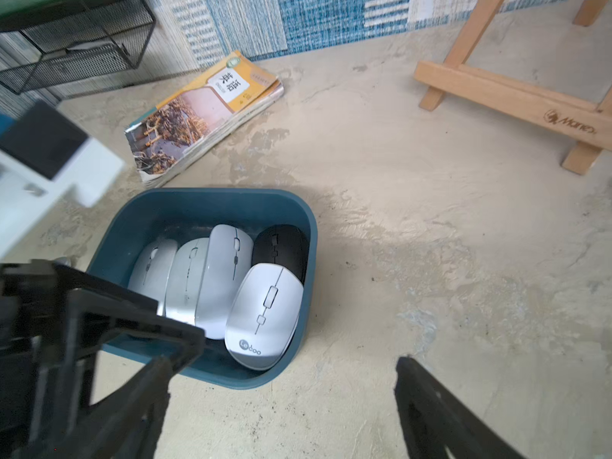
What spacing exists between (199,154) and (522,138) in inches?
16.38

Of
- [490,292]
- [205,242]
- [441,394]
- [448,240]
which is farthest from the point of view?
[205,242]

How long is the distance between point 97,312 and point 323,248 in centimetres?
21.8

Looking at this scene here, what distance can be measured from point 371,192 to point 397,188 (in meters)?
0.029

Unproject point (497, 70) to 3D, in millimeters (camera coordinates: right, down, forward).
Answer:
(246, -192, 357)

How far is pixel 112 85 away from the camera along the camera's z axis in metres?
0.598

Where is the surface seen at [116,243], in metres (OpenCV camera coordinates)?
(-0.229, 0.016, 0.291)

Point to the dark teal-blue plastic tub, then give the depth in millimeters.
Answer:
(214,192), 274 millimeters

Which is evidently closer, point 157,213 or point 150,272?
point 150,272

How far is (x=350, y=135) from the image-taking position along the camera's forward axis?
1.175 ft

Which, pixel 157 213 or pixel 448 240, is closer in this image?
pixel 448 240

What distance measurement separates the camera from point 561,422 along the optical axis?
0.203 metres

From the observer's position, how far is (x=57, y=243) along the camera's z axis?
38.6cm

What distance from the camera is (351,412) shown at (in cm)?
22.4

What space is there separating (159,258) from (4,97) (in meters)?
0.671

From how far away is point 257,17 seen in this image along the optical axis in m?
0.461

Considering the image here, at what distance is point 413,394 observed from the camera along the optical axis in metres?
0.088

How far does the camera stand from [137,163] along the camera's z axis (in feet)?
1.319
